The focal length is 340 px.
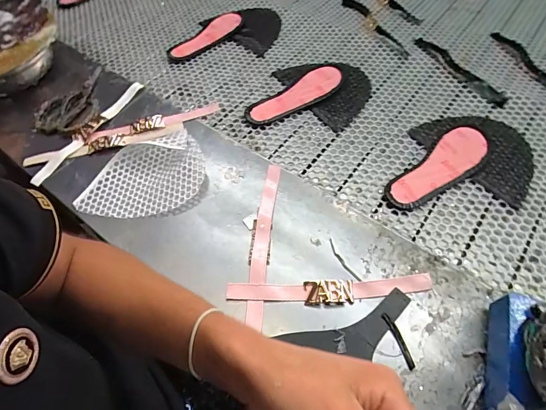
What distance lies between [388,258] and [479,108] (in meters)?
0.384

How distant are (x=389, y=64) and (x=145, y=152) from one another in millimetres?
514

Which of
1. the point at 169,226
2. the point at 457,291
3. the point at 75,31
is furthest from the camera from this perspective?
the point at 75,31

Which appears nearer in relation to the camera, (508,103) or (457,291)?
(457,291)

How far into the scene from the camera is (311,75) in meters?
0.671

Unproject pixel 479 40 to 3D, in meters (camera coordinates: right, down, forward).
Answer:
(0.444, -0.353, 0.726)

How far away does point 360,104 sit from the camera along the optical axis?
0.631m

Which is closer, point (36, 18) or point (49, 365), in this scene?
point (49, 365)

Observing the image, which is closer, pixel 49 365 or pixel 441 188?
pixel 49 365

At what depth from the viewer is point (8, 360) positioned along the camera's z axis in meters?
0.184

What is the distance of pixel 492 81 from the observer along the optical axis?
651 millimetres

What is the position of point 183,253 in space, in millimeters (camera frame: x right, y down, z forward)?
(-125, 68, 472)

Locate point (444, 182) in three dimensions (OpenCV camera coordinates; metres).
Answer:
(0.267, -0.035, 0.526)

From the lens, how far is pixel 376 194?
1.720ft

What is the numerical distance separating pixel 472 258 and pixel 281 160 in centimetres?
31.9

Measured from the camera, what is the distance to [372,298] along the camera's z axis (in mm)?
416

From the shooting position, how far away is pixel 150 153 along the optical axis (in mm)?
542

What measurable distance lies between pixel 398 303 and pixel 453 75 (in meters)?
0.493

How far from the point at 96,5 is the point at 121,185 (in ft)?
1.930

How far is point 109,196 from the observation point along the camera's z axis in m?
0.514

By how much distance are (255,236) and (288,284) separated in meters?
0.082

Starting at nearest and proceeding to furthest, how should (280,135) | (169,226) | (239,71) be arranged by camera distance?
(169,226) → (280,135) → (239,71)

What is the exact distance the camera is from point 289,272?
44.1 cm
